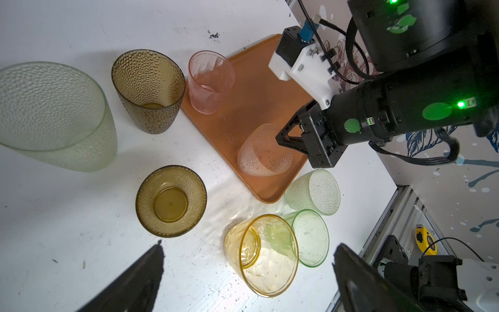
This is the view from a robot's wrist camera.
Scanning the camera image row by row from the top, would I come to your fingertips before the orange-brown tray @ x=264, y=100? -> no
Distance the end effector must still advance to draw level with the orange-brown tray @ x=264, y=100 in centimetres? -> 34.6 centimeters
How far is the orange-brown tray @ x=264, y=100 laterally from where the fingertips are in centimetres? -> 4.0 centimeters right
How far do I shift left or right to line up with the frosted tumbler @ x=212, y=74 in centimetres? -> 6.1 centimeters left
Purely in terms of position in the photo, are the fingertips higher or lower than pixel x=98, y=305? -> higher
